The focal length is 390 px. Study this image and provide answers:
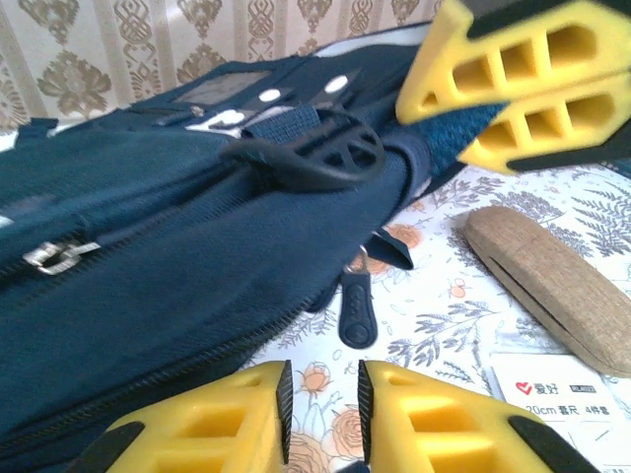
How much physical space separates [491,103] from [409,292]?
8.15 inches

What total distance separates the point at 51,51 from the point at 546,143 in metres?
0.46

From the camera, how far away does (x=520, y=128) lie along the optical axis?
11.1 centimetres

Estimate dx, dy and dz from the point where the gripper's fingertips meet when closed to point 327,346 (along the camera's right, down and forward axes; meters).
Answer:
(0.004, 0.038, 0.162)

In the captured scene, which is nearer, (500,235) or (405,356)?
(405,356)

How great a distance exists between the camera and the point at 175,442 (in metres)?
0.06

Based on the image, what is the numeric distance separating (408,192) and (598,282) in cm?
25.1

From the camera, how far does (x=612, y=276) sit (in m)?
0.34

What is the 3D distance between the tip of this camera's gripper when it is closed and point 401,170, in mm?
56

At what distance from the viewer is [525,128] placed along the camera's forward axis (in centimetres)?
11.0

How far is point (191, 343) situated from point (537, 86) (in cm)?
10.6

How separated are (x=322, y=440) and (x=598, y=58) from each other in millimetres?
210

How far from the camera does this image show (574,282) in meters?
0.27

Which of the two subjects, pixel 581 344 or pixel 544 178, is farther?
pixel 544 178

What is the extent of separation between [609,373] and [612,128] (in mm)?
226

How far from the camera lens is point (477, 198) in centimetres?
39.4

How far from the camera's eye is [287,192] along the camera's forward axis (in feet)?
0.30

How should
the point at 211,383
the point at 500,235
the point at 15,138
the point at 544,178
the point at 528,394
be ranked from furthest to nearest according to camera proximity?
the point at 544,178 → the point at 15,138 → the point at 500,235 → the point at 528,394 → the point at 211,383

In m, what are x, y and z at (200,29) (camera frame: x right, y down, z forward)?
(-0.134, -0.236, 0.431)

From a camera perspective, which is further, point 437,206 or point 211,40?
point 211,40

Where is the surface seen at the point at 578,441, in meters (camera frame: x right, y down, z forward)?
(0.152, 0.120, 0.223)

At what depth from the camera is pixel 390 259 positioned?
318 millimetres

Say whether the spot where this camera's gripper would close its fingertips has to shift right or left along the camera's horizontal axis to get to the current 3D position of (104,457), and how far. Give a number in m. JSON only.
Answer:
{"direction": "left", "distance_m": 0.033}

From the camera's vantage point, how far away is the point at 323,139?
3.77 inches

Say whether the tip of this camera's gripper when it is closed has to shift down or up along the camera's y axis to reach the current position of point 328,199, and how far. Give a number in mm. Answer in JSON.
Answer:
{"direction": "up", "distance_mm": 43}

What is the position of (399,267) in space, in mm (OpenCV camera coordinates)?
(66, 25, 314)

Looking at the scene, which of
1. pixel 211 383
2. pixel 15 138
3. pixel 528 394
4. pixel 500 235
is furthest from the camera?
pixel 15 138
